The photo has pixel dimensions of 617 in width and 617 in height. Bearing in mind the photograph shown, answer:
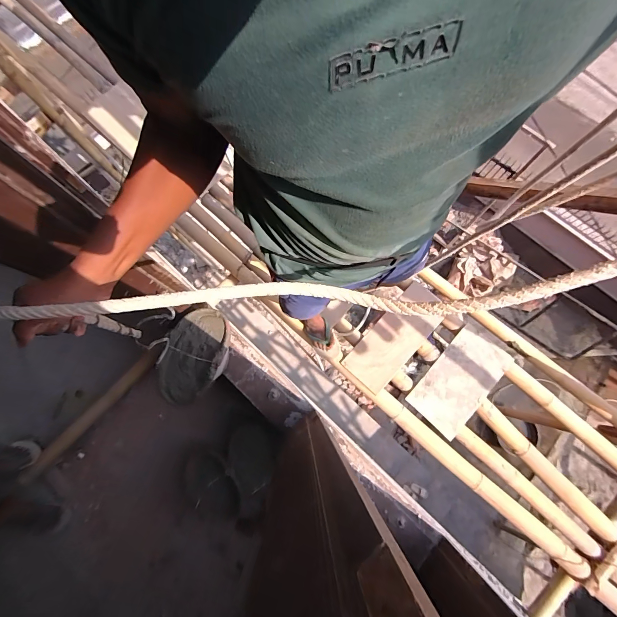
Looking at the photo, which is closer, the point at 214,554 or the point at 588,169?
the point at 588,169

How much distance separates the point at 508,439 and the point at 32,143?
76.51 inches

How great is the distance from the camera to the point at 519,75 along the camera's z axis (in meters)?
0.202

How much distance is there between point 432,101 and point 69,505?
177.8cm

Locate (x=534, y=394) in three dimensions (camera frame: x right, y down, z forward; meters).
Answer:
(0.962, 0.364, 1.425)

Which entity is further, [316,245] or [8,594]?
[8,594]

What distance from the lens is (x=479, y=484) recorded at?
134.4cm

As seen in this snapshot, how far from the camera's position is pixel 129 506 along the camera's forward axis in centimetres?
137.2

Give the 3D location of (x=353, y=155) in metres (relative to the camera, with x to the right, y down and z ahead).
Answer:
(0.035, -0.120, 0.251)

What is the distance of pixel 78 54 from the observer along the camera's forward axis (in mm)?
1605

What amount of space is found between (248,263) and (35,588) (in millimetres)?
1524

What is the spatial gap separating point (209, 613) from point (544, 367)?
5.698 feet

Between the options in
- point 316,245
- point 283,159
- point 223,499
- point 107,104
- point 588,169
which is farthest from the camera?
point 107,104

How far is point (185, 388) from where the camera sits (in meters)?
0.922

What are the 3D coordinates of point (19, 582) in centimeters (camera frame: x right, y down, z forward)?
(-110.0, 103.8, 122.7)

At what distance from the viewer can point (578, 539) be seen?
4.283 ft

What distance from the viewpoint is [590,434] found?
1412mm

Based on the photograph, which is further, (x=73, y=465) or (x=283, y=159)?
(x=73, y=465)

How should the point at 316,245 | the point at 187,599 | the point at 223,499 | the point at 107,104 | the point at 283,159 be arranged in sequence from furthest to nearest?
1. the point at 107,104
2. the point at 187,599
3. the point at 223,499
4. the point at 316,245
5. the point at 283,159

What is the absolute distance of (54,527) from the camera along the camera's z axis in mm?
1276

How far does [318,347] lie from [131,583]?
1.196m

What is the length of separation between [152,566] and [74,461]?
53.4 cm

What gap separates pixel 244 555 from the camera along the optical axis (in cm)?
137.4
